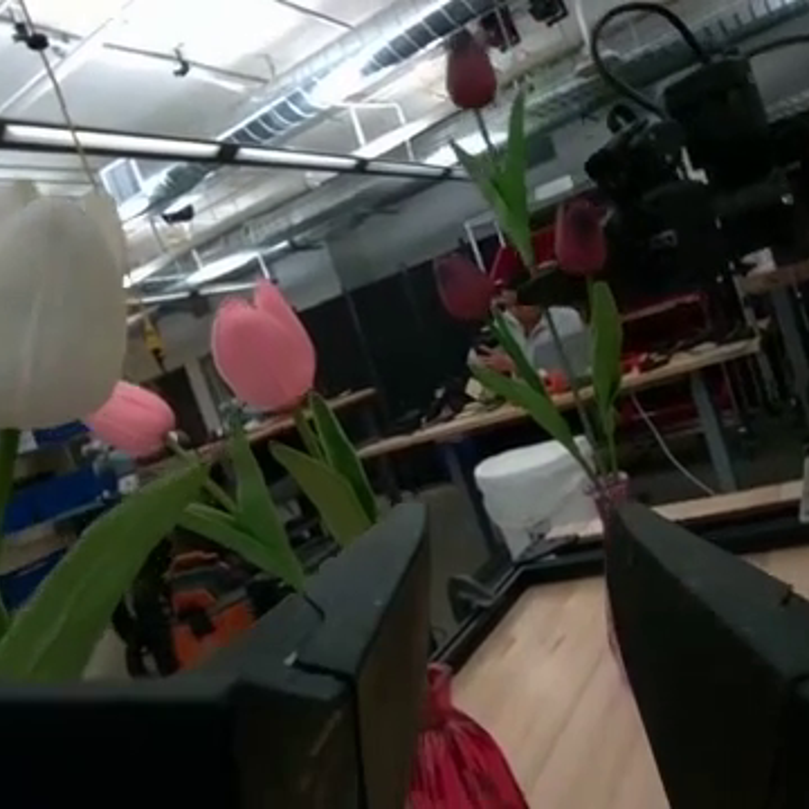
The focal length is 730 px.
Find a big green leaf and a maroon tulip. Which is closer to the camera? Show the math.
Big green leaf: pixel (61, 621), depth ≈ 13.6 cm
Maroon tulip: pixel (466, 288), depth ≈ 47.7 cm
Depths: 13.6 < 47.7
Closer to the camera: big green leaf
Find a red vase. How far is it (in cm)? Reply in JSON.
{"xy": [450, 756], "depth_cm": 38.0}
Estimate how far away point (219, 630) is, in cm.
279.8
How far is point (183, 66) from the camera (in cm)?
369.0
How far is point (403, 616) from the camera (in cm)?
7.7
